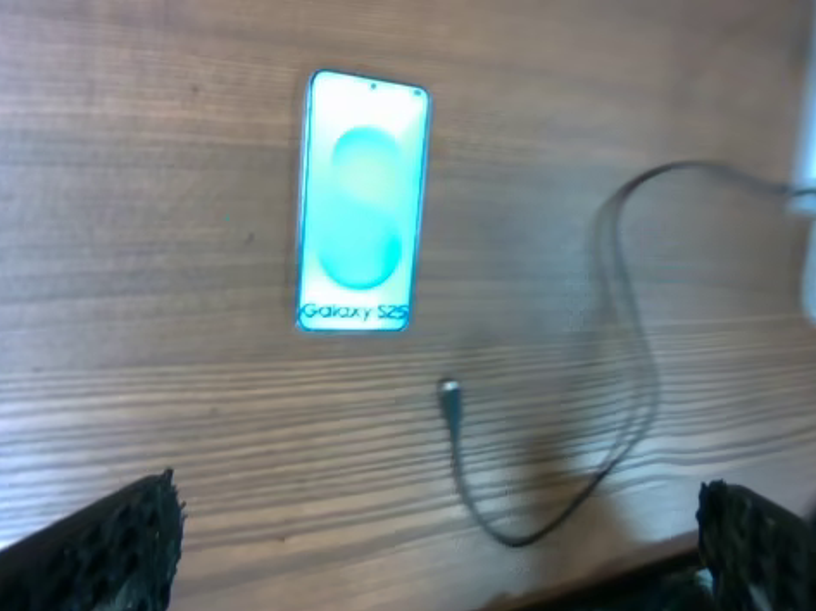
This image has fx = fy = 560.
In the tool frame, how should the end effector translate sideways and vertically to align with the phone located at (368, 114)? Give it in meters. It's 0.047 meters to the left and 0.033 meters up in the gripper's frame.
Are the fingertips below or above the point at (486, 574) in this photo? The fingertips appear above the point at (486, 574) in the photo.
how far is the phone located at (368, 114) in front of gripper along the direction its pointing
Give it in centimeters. Looks like 26.3 centimeters.
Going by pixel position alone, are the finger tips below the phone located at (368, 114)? Yes.
